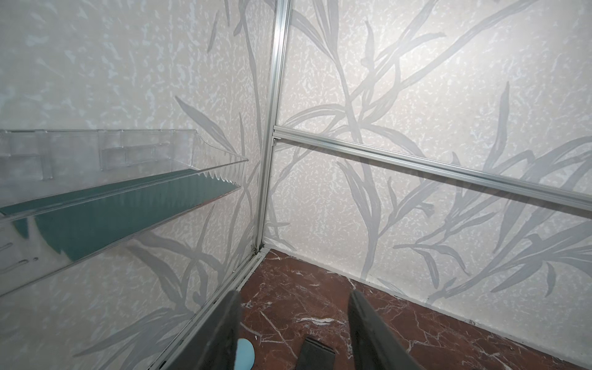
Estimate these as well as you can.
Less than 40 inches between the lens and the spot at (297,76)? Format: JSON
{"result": true}
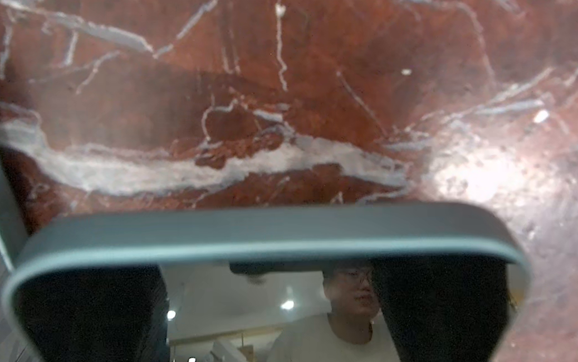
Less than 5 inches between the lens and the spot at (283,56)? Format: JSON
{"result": true}
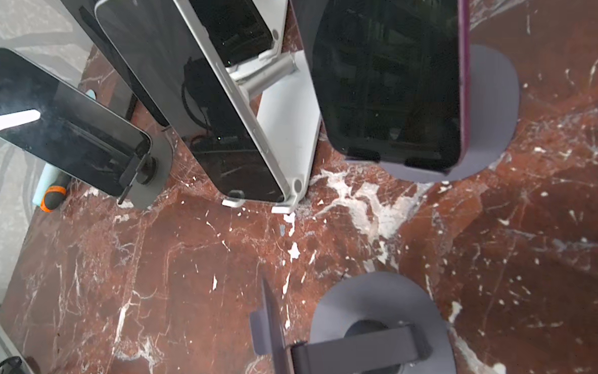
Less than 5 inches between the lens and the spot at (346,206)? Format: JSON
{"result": false}
